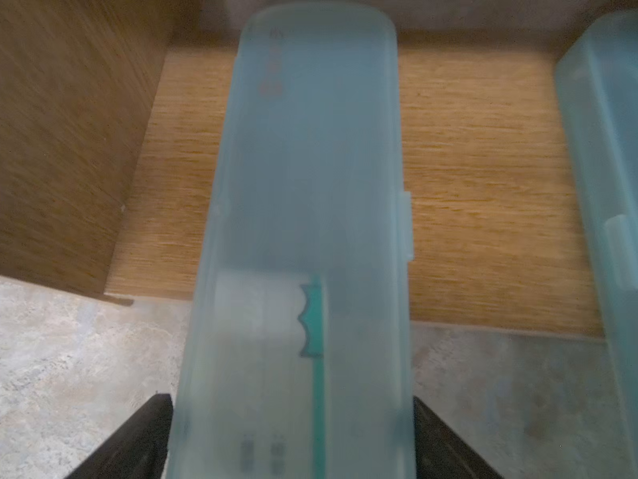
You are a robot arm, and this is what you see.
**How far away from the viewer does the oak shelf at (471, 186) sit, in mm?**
132 millimetres.

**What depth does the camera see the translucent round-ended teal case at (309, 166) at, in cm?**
11.4 centimetres.

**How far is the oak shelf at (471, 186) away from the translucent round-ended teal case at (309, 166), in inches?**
2.9 inches.

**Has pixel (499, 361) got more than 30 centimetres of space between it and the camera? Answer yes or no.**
No.

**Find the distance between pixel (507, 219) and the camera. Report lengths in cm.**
12.8 centimetres.

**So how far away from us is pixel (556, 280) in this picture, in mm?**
120 millimetres.

